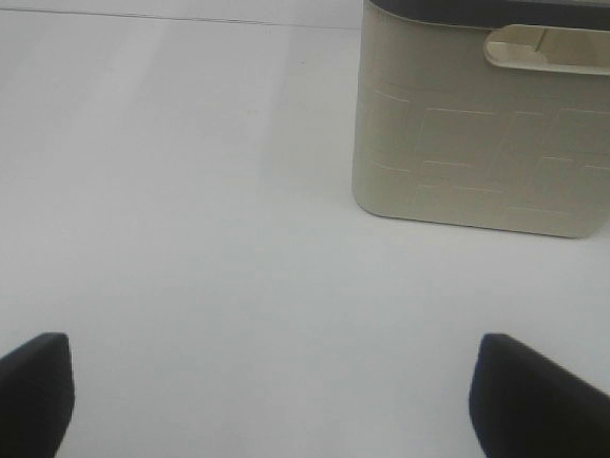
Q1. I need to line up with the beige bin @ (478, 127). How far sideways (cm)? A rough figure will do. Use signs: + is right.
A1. +15

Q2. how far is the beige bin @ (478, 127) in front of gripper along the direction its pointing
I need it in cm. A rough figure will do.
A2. 27

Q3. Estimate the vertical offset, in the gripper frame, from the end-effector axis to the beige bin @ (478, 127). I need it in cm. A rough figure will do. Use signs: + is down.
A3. -1

